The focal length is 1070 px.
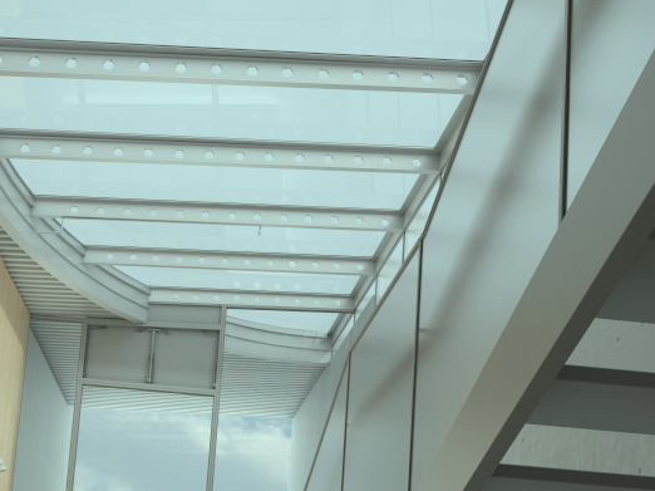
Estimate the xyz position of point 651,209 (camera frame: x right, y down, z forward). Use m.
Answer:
(0.57, -0.05, 1.98)

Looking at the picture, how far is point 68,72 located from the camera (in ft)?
30.3

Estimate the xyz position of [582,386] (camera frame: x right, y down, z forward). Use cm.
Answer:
(61, 34, 257)

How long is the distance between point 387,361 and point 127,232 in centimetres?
968

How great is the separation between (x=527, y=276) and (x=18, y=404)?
43.0 ft

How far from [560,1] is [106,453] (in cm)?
1315

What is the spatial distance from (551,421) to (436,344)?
2.07 ft

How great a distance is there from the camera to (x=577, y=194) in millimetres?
2309

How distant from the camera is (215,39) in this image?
926 centimetres

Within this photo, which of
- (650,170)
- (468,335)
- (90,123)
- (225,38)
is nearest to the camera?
(650,170)

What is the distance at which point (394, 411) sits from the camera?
403cm

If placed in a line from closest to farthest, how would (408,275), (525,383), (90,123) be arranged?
1. (525,383)
2. (408,275)
3. (90,123)

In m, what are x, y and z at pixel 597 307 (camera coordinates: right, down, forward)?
(0.54, 0.13, 2.21)

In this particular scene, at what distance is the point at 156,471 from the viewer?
14.8m

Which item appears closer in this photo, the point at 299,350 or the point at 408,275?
the point at 408,275

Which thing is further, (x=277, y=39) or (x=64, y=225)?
(x=64, y=225)

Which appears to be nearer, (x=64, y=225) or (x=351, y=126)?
(x=351, y=126)

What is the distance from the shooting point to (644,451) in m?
5.43

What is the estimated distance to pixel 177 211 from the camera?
508 inches

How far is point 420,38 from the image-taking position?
9.34m

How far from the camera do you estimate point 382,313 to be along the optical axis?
15.0ft

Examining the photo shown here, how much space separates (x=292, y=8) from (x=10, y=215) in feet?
14.5

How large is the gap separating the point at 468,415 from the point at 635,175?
106cm
